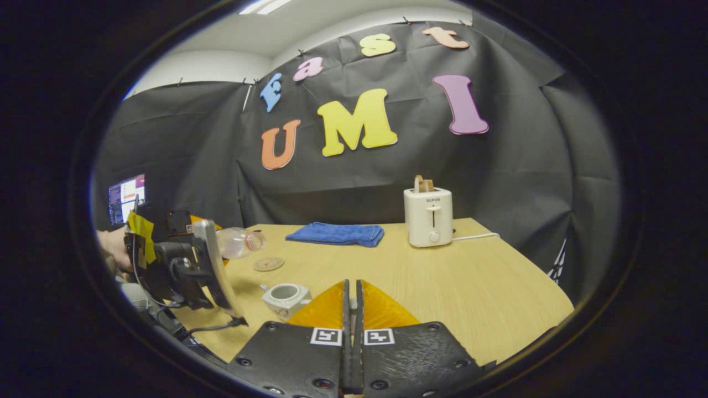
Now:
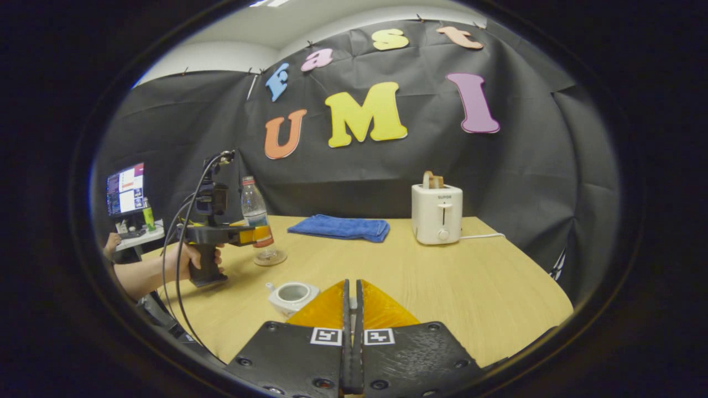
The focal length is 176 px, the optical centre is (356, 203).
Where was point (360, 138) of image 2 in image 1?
[353, 146]
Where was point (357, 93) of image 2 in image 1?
[347, 102]
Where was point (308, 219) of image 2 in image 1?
[306, 227]
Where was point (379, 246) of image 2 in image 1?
[372, 250]
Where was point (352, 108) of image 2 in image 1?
[343, 117]
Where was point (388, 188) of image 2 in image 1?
[381, 193]
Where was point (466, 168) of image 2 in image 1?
[457, 170]
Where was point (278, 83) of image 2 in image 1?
[272, 94]
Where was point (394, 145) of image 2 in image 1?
[385, 151]
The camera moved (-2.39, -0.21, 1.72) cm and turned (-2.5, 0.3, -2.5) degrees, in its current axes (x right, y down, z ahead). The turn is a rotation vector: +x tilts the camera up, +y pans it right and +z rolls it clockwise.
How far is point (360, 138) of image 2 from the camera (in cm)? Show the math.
Match in image 1: (353, 146)
Lens distortion: too large to triangulate
Depth by eye ≈ 68.9 cm
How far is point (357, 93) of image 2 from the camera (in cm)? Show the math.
Match in image 1: (347, 102)
Lens distortion: too large to triangulate
Depth by eye ≈ 65.6 cm
